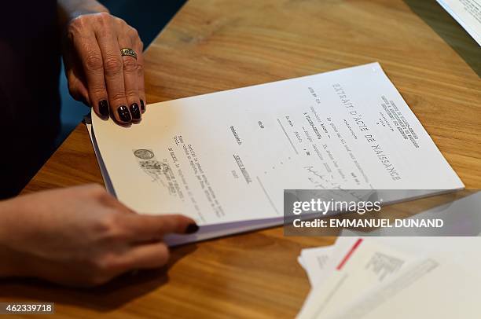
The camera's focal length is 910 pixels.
[INFO] length (the white paper document at pixel (269, 148)): 28.8 cm.
